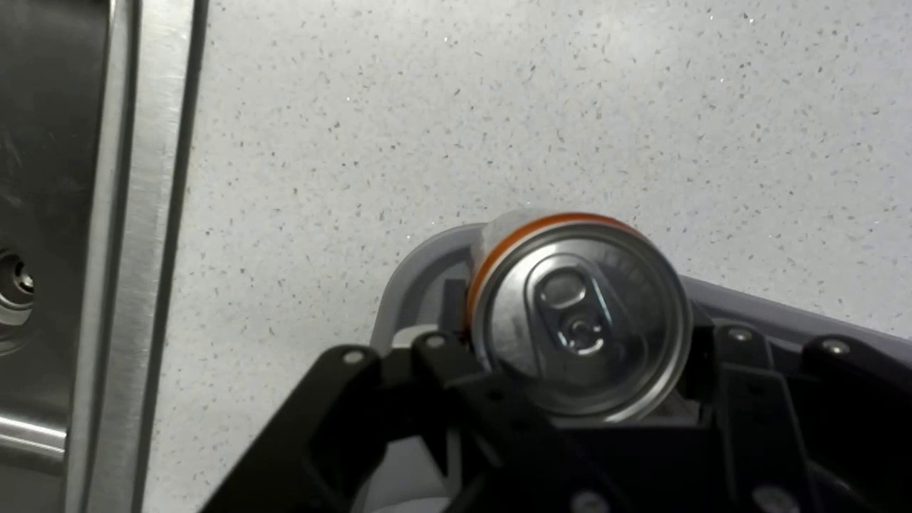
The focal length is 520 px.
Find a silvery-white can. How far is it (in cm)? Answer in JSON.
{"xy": [581, 321], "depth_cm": 12.8}
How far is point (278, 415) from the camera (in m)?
0.099
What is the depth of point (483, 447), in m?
0.088
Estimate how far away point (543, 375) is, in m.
0.127
